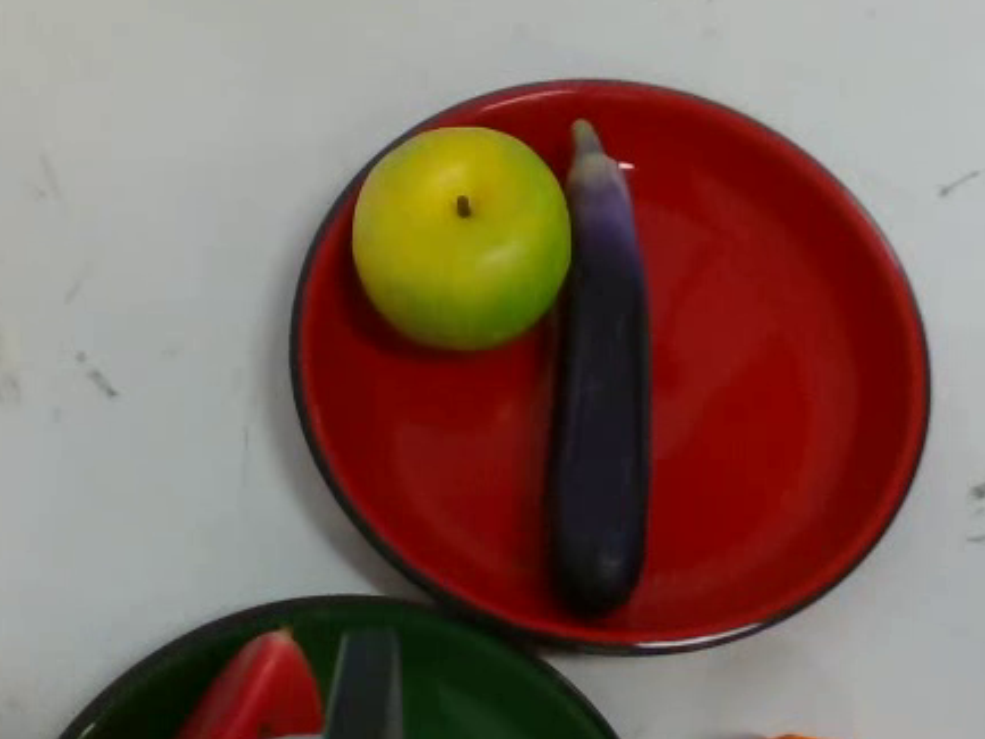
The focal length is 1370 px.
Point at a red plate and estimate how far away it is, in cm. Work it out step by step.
Pixel: (790, 376)
Edge pixels: (292, 366), (926, 366)
Size in pixels = 926 − 292 = 634 px
Real size ≈ 24.0 cm
Distance from the camera = focal length × real size / size in pixels = 1370 × 24.0 / 634 = 51.9 cm
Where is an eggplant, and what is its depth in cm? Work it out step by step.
Pixel: (599, 471)
Edge pixels: (558, 368), (649, 368)
Size in pixels = 649 − 558 = 91 px
Real size ≈ 3.3 cm
Distance from the camera = focal length × real size / size in pixels = 1370 × 3.3 / 91 = 49.7 cm
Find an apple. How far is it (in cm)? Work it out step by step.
Pixel: (462, 228)
Edge pixels: (461, 128), (461, 349)
Size in pixels = 349 − 128 = 221 px
Real size ≈ 8.1 cm
Distance from the camera = focal length × real size / size in pixels = 1370 × 8.1 / 221 = 50.2 cm
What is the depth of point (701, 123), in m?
0.559
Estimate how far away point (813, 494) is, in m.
0.520
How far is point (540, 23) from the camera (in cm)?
61.2
